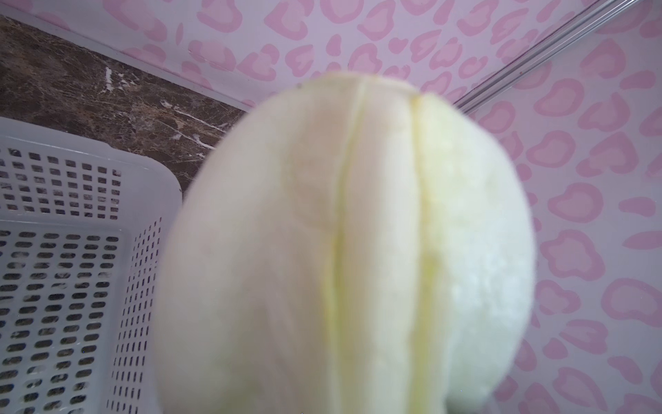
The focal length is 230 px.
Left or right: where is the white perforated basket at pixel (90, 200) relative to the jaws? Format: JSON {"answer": "left"}
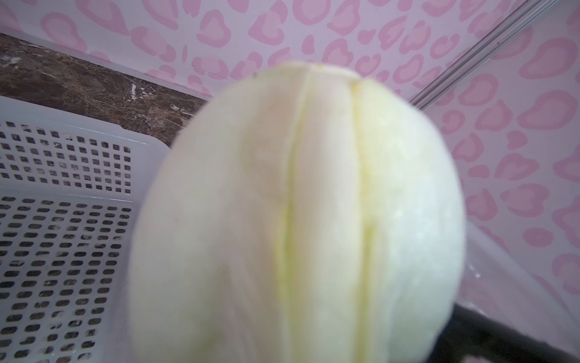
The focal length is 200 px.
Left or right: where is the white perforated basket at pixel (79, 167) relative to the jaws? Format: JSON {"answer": "left"}
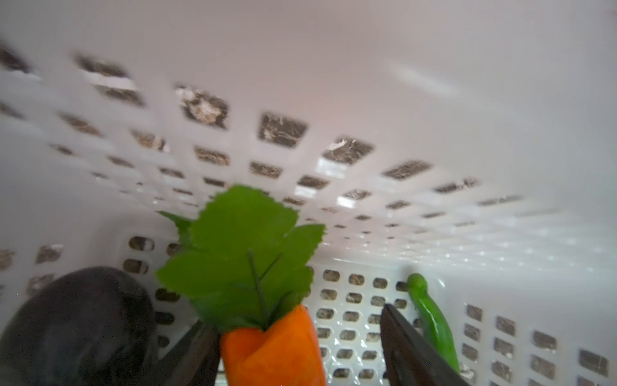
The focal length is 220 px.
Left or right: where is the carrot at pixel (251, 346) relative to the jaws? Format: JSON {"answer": "left"}
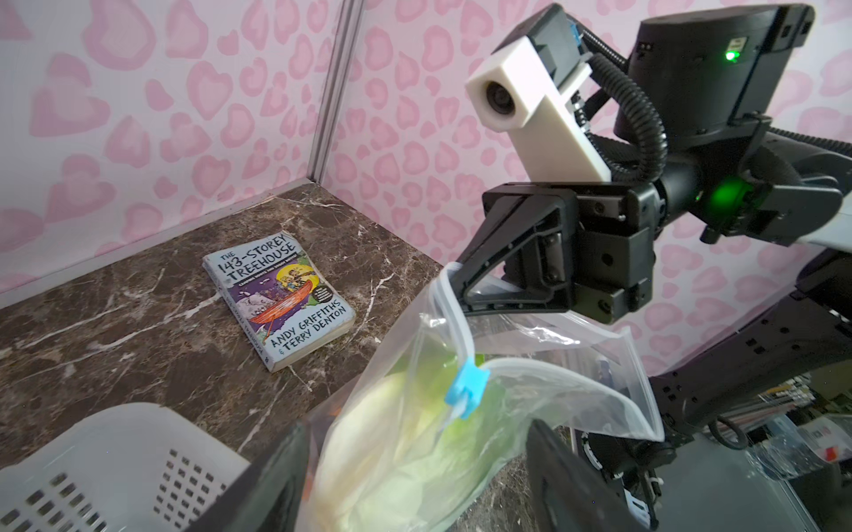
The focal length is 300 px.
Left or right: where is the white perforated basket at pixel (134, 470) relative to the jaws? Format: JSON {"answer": "left"}
